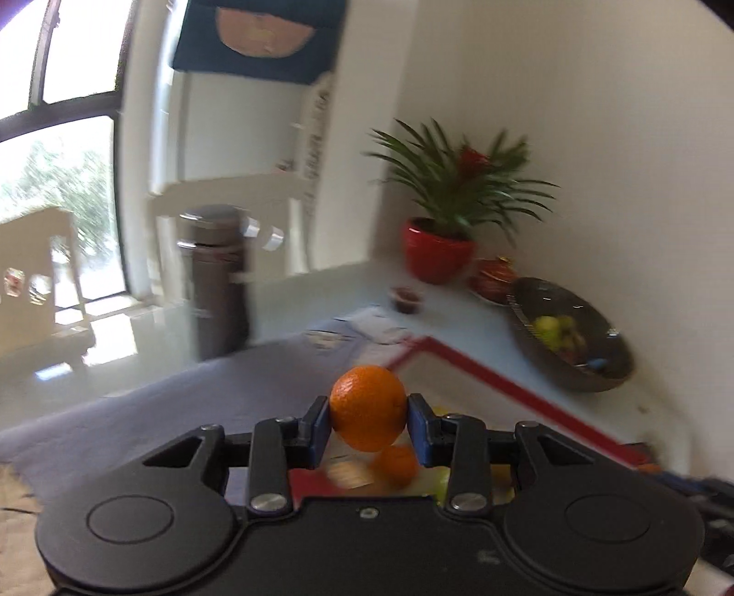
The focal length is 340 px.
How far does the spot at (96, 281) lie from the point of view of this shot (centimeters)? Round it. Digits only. 147
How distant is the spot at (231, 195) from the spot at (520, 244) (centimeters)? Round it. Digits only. 62
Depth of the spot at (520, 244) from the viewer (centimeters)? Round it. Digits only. 69
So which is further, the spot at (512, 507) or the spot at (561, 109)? spot at (561, 109)
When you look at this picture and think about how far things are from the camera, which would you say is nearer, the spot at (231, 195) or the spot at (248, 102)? spot at (231, 195)
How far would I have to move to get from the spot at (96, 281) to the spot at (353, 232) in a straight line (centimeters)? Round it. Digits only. 164
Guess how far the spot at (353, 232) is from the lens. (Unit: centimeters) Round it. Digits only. 80
